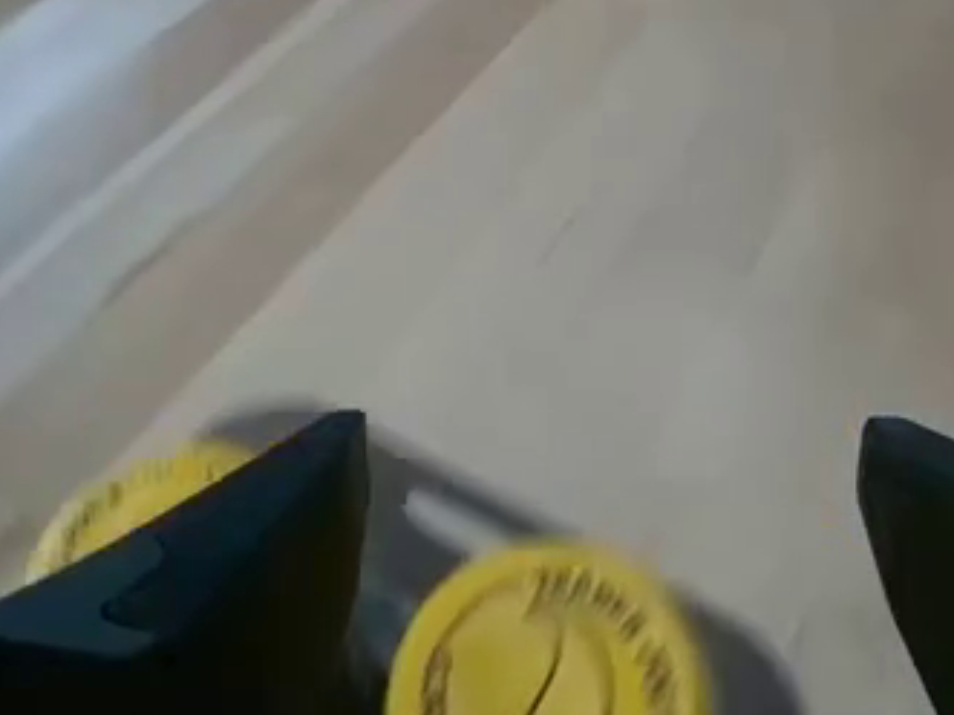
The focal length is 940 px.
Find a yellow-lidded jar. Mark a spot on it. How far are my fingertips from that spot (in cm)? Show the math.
Where the fingertips would meet: at (593, 458), depth: about 11.0 cm
Yellow-lidded jar: at (546, 704), depth: about 14.2 cm
Ahead = object depth - fingertip depth = 14.2 - 11.0 = 3.2 cm
Right of the fingertips: about -0.4 cm
Down from the fingertips: about 4.4 cm
Total distance = sqrt(ahead^2 + right^2 + down^2) = sqrt(3.2^2 + (-0.4)^2 + 4.4^2) = 5.5 cm
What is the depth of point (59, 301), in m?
0.335
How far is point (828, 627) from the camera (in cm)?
26.4
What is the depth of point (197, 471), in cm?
16.5
